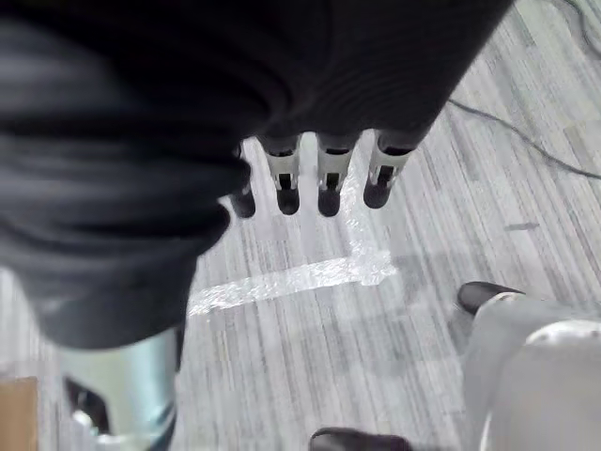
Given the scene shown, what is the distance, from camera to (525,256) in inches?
22.81

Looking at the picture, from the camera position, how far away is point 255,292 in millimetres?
656

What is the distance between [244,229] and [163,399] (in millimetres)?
600

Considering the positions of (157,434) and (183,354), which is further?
(183,354)

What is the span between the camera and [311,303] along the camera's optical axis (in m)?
0.63

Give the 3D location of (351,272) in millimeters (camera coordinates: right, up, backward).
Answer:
(140, -70, -638)

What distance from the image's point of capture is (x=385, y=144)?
13.0cm

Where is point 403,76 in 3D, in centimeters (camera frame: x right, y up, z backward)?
(2.9, 4.1, -7.5)

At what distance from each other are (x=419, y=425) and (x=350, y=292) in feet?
0.89

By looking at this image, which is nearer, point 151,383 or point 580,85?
point 151,383

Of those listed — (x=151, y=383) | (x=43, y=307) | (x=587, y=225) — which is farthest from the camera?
(x=587, y=225)

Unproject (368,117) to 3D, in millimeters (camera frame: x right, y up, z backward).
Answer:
(25, 38, -92)

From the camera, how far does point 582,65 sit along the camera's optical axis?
2.062 ft

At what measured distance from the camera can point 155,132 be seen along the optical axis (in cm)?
5.0

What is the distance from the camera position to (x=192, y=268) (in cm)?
7.6

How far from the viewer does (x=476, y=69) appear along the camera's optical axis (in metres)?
0.67

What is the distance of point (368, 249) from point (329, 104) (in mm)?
586

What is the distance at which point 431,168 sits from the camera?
25.40 inches

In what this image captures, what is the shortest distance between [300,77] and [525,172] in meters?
0.74

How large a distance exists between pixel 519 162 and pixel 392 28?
0.73 meters

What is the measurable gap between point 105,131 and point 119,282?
0.03 metres

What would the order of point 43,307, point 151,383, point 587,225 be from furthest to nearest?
point 587,225
point 151,383
point 43,307

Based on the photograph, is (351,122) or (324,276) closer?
(351,122)
